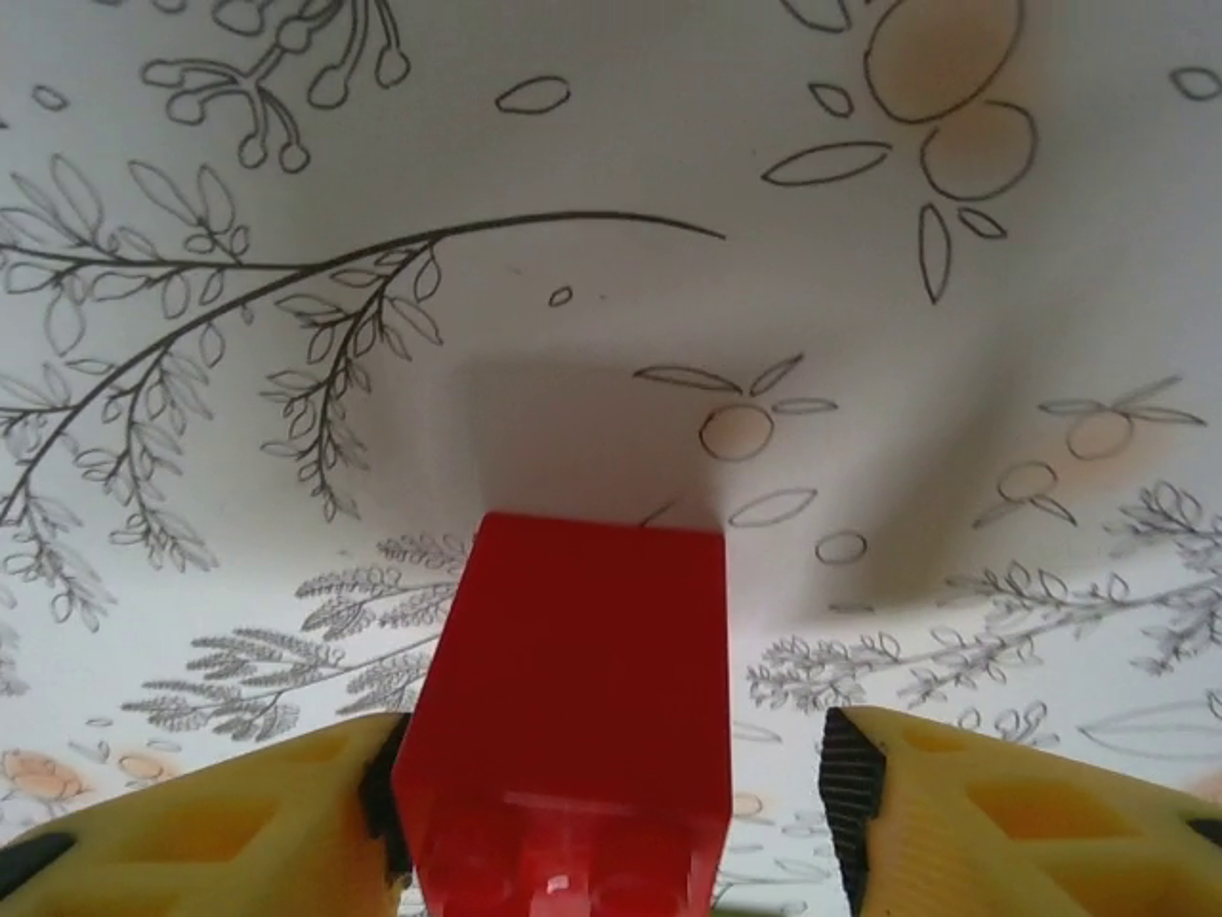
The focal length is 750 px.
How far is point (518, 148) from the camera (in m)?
0.070
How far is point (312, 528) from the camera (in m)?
0.103
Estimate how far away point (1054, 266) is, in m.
0.072
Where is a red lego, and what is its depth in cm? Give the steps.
Pixel: (562, 778)
Opposite edges: (413, 715), (728, 715)
Apparent size = 728 - 413 = 315 px
Physical size ≈ 3.2 cm
Distance = focal length × physical size / apparent size = 750 × 3.2 / 315 = 7.6 cm
